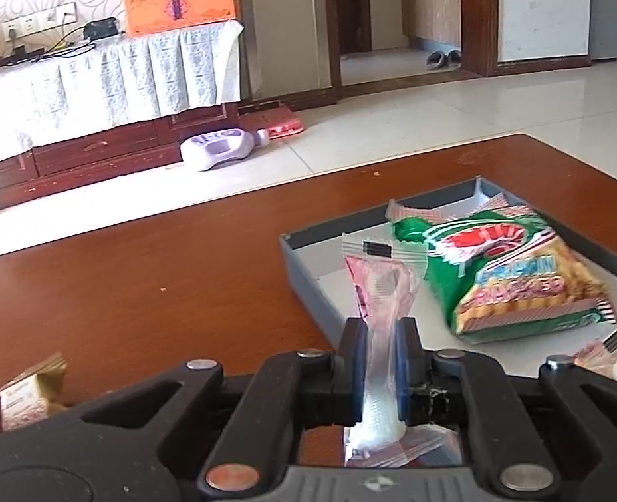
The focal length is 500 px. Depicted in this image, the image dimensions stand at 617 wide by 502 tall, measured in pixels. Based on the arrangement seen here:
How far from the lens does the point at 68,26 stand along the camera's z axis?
5.889ft

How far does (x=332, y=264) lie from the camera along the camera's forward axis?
353 millimetres

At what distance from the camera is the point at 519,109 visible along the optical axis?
2016mm

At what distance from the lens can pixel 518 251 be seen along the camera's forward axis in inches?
9.84

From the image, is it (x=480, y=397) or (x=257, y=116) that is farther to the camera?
(x=257, y=116)

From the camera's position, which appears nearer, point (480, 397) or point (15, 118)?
point (480, 397)

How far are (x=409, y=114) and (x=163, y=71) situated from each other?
1.056m

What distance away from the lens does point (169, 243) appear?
426 mm

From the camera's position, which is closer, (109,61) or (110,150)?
(109,61)

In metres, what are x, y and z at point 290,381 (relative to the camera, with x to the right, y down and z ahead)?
(-0.004, 0.027, 0.100)

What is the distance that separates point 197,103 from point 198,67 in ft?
0.444

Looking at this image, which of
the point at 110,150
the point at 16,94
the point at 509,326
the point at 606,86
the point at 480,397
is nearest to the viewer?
the point at 480,397

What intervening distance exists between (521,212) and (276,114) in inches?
73.94

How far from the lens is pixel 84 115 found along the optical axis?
1639mm

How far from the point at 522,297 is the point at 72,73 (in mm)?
1744

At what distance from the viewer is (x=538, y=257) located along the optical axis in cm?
24.3

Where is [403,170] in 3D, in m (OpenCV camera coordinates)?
(0.097, -0.083, 0.502)

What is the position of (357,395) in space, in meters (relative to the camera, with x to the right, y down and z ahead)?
(0.010, 0.033, 0.109)

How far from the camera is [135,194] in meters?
1.650

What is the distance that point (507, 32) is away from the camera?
95.57 inches

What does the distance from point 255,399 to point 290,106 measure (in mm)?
2264

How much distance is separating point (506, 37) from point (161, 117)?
6.320 feet

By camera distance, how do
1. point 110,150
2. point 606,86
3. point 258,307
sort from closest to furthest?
1. point 258,307
2. point 110,150
3. point 606,86
